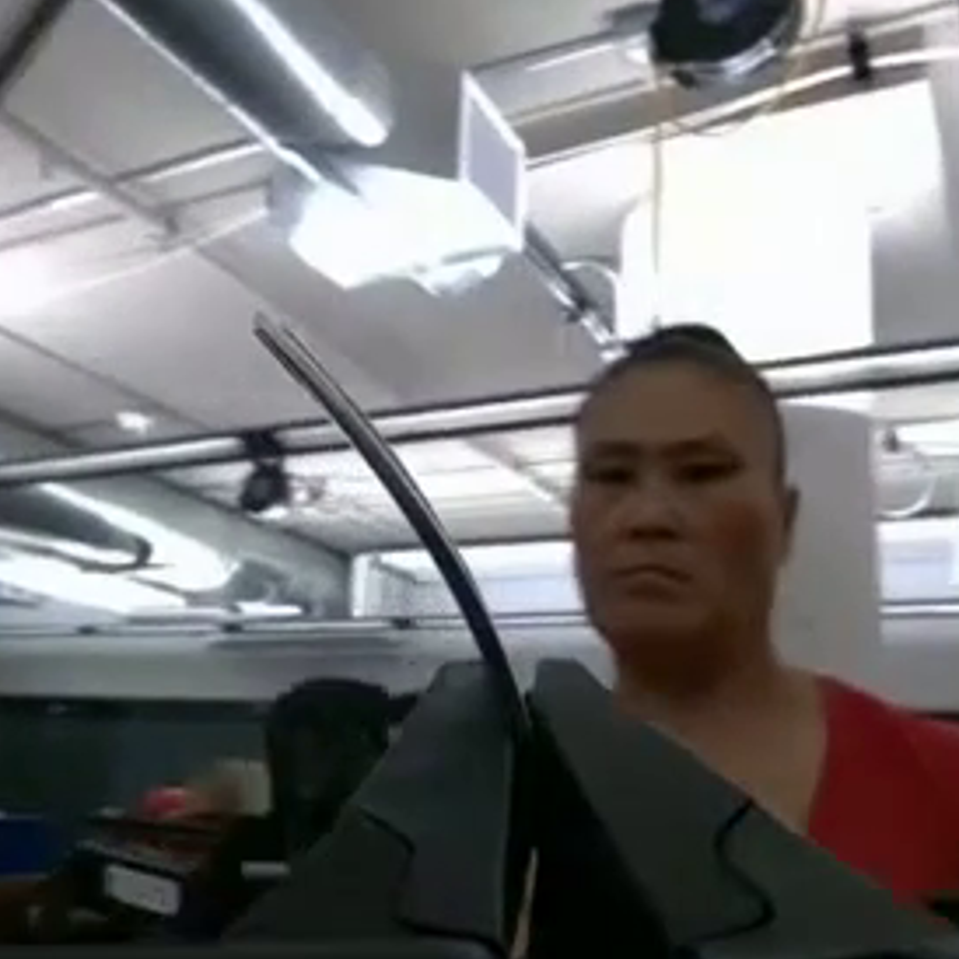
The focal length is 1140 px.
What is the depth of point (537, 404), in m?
2.87
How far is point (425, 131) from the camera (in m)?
2.48
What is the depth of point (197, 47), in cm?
211.3
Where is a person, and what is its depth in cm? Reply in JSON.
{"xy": [740, 635], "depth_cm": 65.9}
